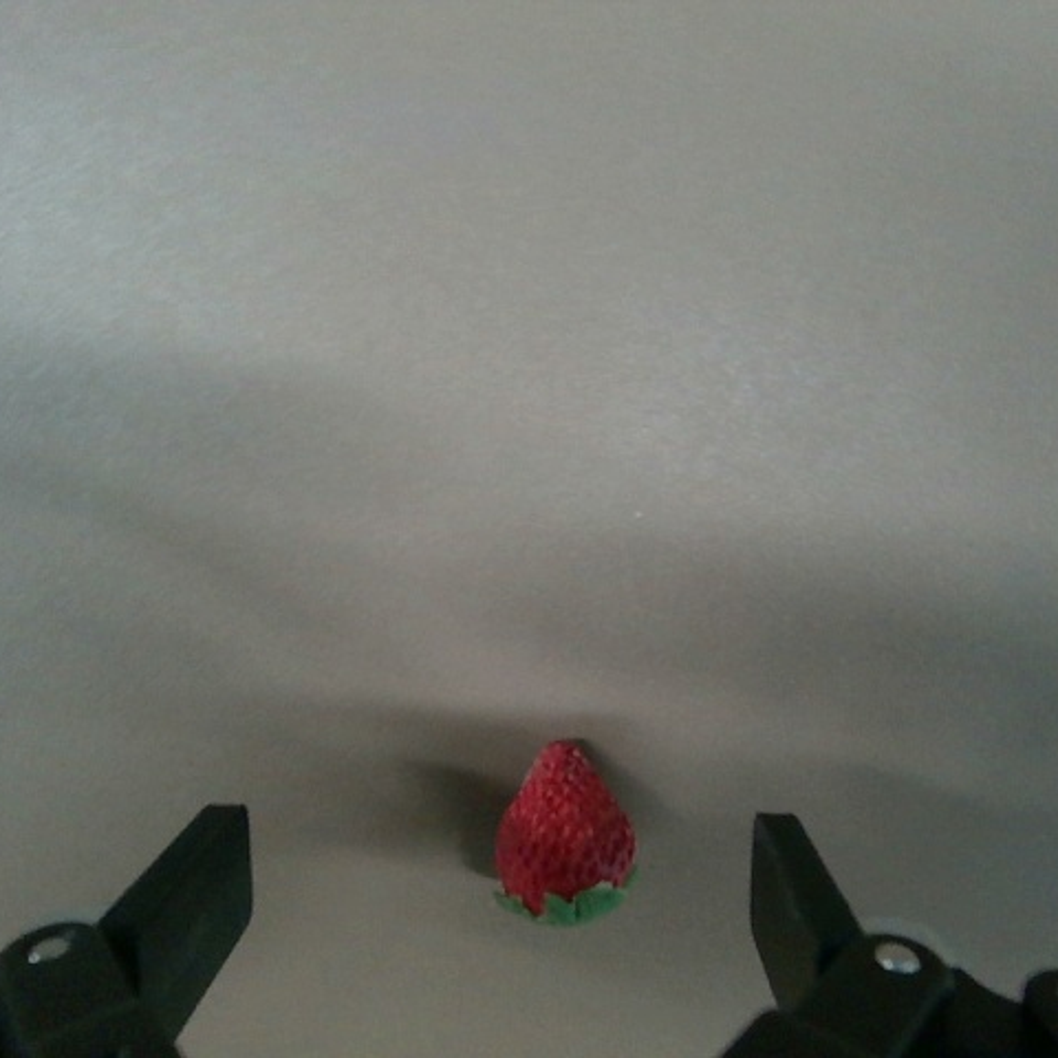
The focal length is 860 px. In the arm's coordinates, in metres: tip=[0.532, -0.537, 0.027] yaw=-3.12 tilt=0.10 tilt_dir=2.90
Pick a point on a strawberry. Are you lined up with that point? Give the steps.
Strawberry: at (565, 843)
Where the gripper would land: (498, 815)
Offset right in the image ≈ 0.014 m
Offset up in the image ≈ -0.002 m
Image right, in the arm's axes = (cos(yaw), sin(yaw)) = (cos(-3.12), sin(-3.12)) = (-1.000, -0.022)
Image up, in the arm's axes = (-sin(yaw), cos(yaw)) = (0.022, -1.000)
Move = offset right × image right + offset up × image up = 0.014 × (-1.000, -0.022) + (-0.002) × (0.022, -1.000) = (-0.014, 0.002) m
Target = tip + move = (0.532, -0.537) + (-0.014, 0.002) = (0.518, -0.535) m
Length of the move = √((-0.014)² + 0.002²) = 0.014 m
Lined up (within 0.02 m)? 0.014 < 0.02, so yes
